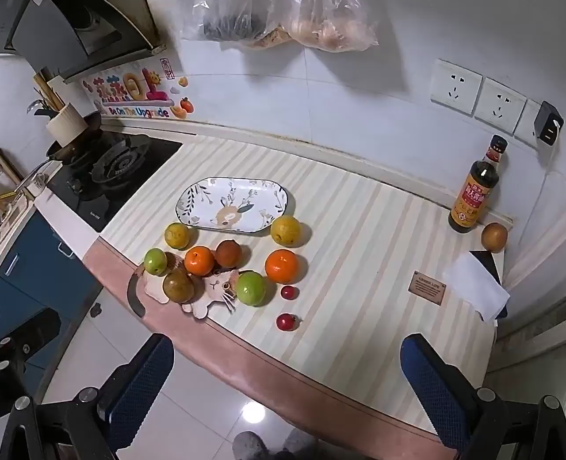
the surface at (172, 398) depth = 107 centimeters.
depth at the surface at (455, 432) = 6 centimeters.
3D dist the surface at (172, 398) to the surface at (143, 289) = 88 centimeters.
the surface at (310, 404) z distance from camera = 38 centimeters.
the surface at (362, 393) distance to camera = 38 centimeters.
